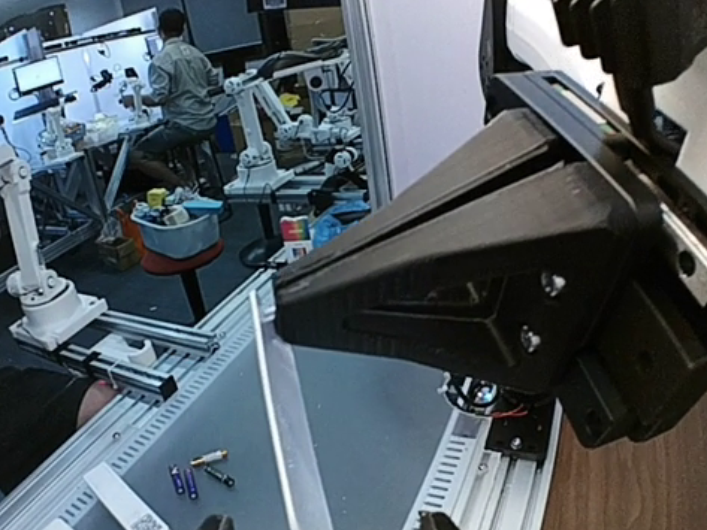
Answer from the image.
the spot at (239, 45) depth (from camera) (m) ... 4.33
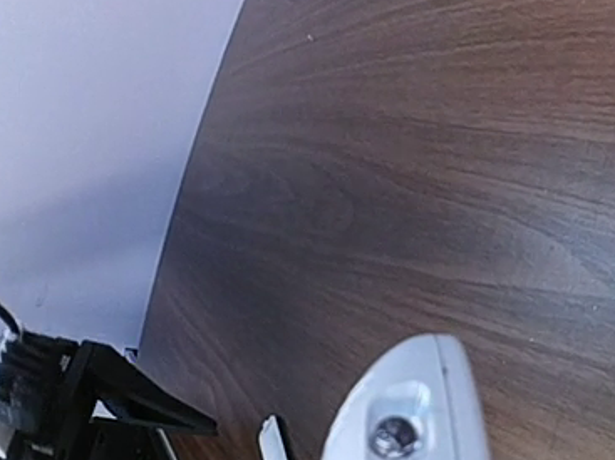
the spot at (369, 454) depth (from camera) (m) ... 0.06
